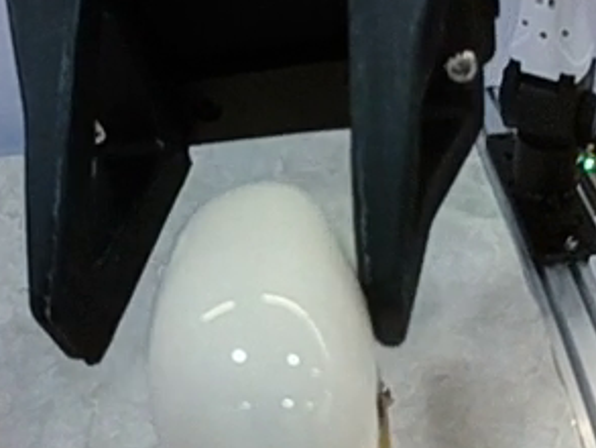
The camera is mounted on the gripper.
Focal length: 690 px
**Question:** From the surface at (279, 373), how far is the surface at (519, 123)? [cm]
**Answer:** 54.3 cm

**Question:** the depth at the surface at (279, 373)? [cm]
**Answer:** 7.1 cm

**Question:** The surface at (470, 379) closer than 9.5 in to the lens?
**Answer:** nope

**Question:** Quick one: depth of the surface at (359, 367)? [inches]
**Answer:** 3.0 in

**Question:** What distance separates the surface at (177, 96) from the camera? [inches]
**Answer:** 6.0 in

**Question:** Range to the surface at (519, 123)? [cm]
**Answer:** 56.8 cm

